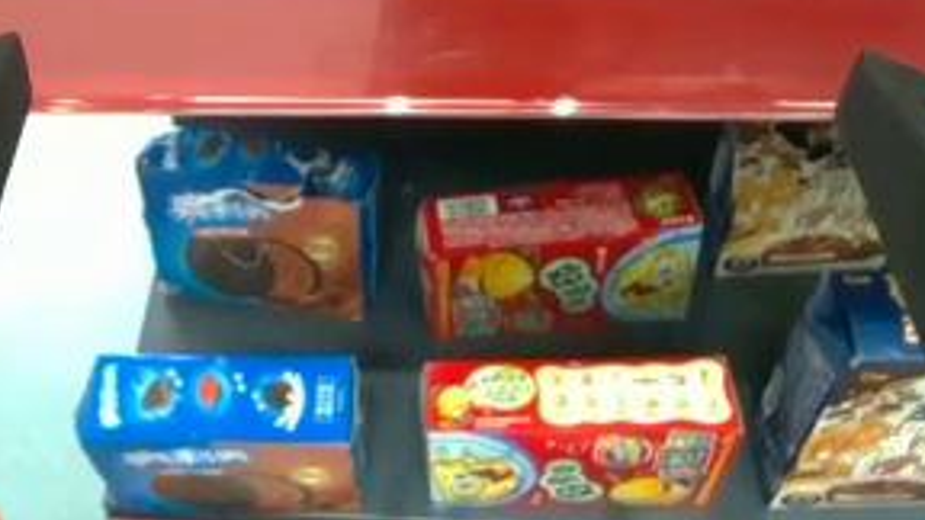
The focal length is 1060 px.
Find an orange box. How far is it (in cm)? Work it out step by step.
Location: (554, 431)
Edges: (429, 436), (744, 430)
Apparent size = sqrt((744 - 429)**2 + (436 - 430)**2) = 315 px
Physical size ~ 15.0 cm
Depth = focal length * physical size / apparent size = 1060 * 15.0 / 315 = 50.5 cm
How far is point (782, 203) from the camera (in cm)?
58.3
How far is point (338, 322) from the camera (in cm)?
64.5
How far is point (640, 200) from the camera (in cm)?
58.4
